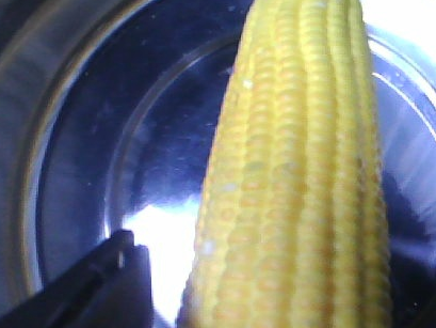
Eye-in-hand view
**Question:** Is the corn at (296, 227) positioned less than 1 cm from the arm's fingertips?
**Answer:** No.

